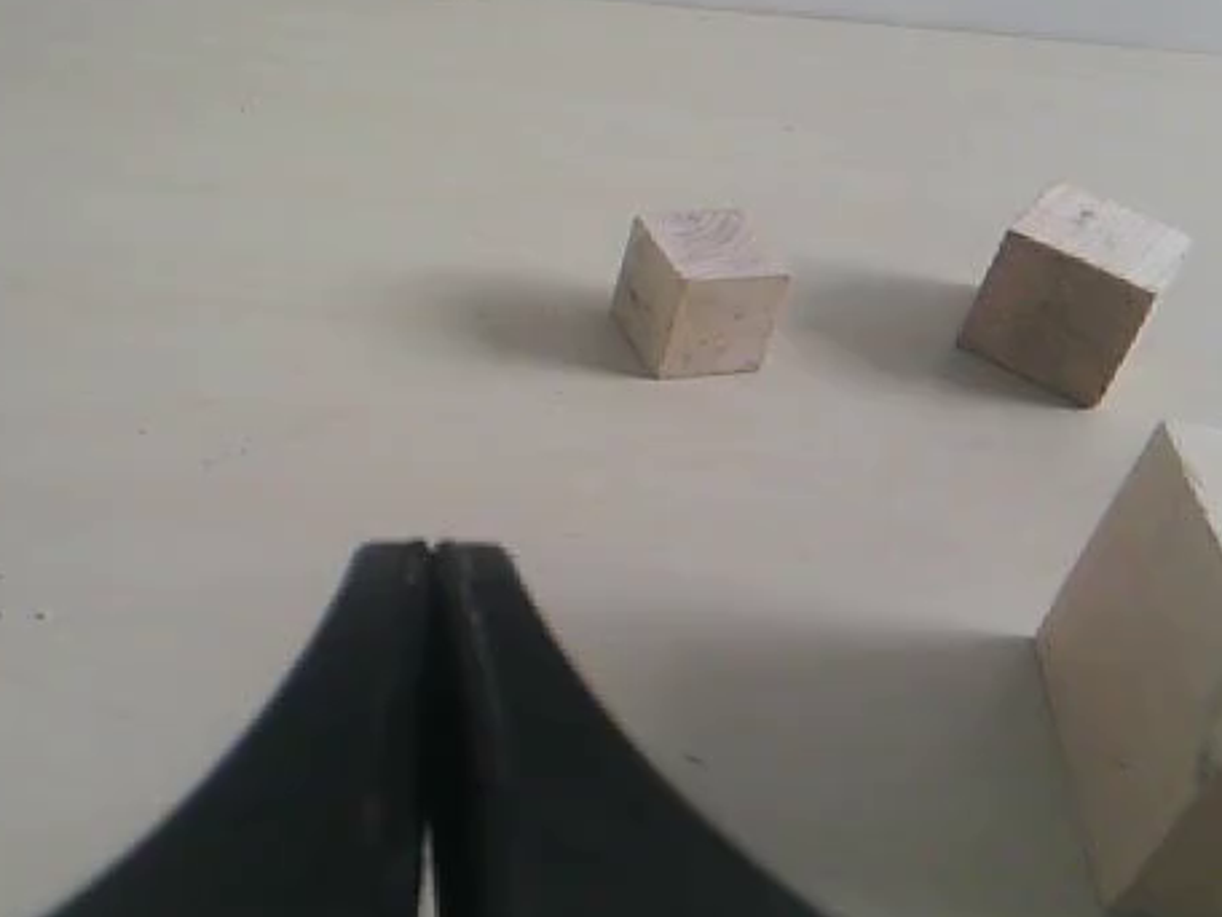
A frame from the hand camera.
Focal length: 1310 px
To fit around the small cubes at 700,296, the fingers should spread 5.7 centimetres.
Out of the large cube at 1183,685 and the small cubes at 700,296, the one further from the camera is the small cubes.
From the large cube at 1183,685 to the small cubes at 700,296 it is 17.1 centimetres.
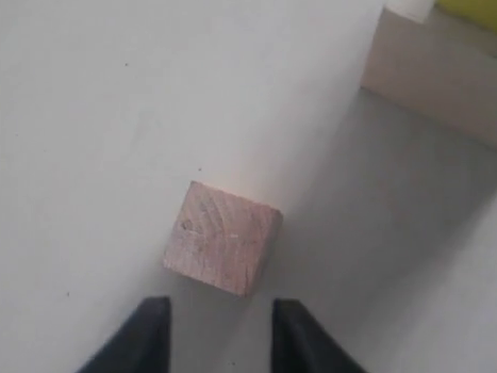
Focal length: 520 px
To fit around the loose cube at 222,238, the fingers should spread 4.0 centimetres.
